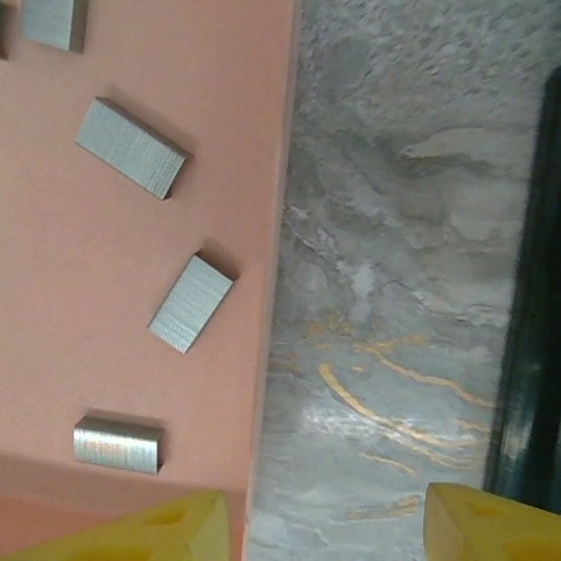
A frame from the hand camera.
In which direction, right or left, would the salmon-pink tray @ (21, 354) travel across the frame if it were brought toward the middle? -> right
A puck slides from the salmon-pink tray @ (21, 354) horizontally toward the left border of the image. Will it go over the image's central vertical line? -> no
